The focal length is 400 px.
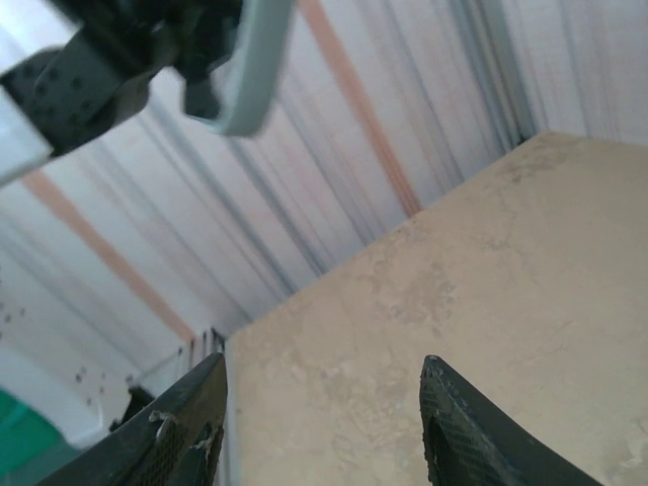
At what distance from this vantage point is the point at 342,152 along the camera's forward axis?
2.412 feet

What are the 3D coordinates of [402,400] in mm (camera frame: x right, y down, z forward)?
(91, 180, 447)

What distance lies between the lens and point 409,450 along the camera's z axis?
0.398m

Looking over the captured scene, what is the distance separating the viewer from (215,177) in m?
0.701

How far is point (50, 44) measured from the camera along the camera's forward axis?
22.73 inches

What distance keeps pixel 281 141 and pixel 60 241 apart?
0.419 metres

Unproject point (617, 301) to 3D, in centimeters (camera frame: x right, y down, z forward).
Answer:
(30.5, 6.3, 40.7)

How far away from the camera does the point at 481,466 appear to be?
0.063m

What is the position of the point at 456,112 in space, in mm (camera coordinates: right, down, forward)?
(255, -242, 754)

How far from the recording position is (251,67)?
0.300 feet

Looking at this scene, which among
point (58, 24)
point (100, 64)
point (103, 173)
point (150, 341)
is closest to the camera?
point (100, 64)

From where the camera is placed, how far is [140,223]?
2.297 ft

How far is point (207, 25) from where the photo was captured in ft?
0.706

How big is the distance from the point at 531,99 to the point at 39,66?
0.751 m

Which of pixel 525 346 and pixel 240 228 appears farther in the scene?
pixel 240 228

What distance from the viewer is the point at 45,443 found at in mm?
775

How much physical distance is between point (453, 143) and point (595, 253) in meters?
0.378

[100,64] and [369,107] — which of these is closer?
[100,64]

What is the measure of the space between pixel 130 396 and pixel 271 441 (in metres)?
0.179

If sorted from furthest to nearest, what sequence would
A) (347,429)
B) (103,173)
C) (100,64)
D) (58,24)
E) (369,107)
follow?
(369,107), (103,173), (58,24), (347,429), (100,64)

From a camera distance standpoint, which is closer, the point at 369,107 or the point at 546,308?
the point at 546,308

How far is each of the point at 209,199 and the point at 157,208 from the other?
89 millimetres

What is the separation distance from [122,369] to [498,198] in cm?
77.8
